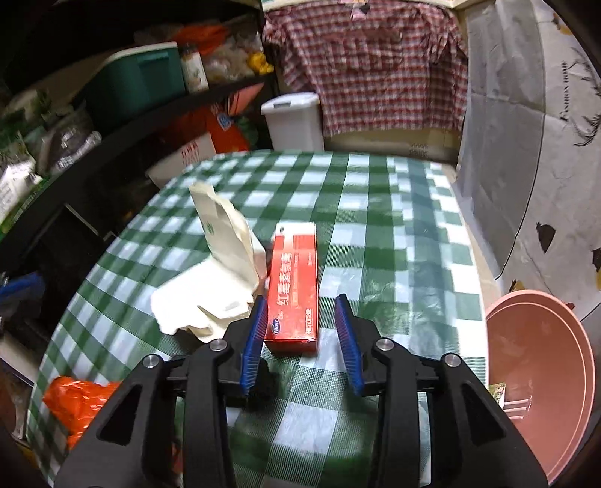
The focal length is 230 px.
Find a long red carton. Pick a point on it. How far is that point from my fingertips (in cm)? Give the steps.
Where the fingertips would meet: pixel (302, 309), depth ≈ 12.9 cm
Long red carton: pixel (293, 277), depth ≈ 16.0 cm
Ahead = object depth - fingertip depth = 16.0 - 12.9 = 3.1 cm
Right of the fingertips ≈ -0.6 cm
Down from the fingertips ≈ -1.5 cm
Distance = √(ahead² + right² + down²) = √(3.1² + (-0.6)² + (-1.5)²) = 3.5 cm
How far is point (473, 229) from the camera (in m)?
0.601
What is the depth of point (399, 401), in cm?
5.0
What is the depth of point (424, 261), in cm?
18.2
